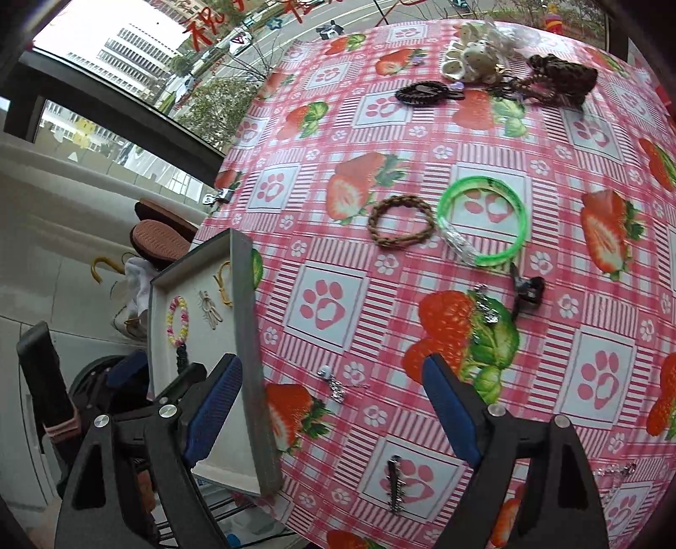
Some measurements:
Let me know the depth of the point at column 266, row 253.

29.2 centimetres

What's the depth of the point at column 408, row 169 in this frame?

22.6 centimetres

nearer the camera? the point at column 376, row 271 or the point at column 367, row 106

the point at column 376, row 271

